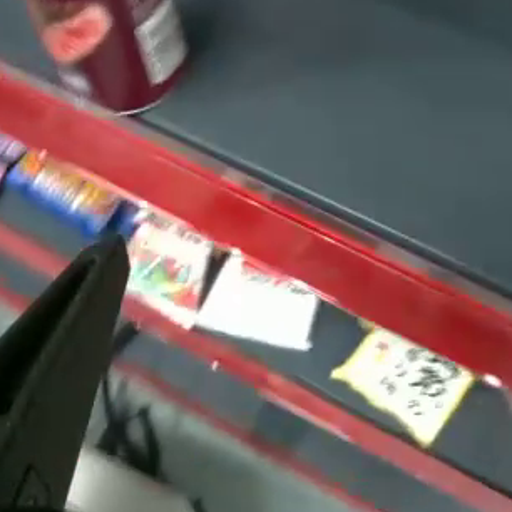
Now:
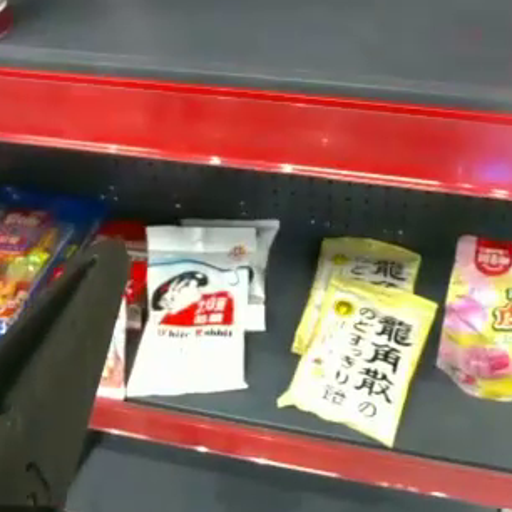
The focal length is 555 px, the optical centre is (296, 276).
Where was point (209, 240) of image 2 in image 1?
hidden
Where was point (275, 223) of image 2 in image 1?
hidden
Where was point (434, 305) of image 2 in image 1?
hidden
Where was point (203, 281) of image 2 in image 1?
hidden
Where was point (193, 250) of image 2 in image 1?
hidden
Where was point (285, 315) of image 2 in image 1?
hidden
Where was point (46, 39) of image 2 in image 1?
[176, 94]
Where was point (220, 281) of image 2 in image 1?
hidden
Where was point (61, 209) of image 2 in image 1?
hidden
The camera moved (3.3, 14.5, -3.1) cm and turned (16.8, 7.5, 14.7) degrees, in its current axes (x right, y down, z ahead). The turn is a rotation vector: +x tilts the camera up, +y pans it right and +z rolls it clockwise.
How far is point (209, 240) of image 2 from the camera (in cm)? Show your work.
In image 1: hidden, so can't triangulate
Estimated depth ≈ 69.8 cm
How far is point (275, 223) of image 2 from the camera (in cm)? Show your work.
In image 1: hidden, so can't triangulate
Estimated depth ≈ 75.9 cm
